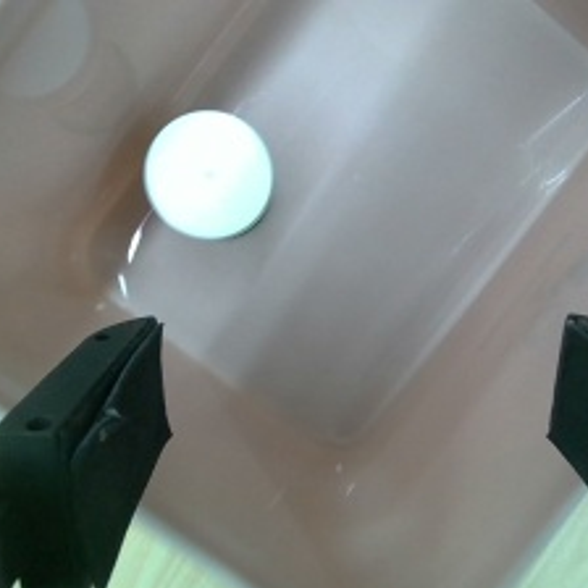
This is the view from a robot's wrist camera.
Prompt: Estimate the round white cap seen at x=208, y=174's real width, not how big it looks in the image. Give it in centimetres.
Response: Around 4.1cm across.

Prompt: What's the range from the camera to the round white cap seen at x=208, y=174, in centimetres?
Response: 18.0cm, roughly.

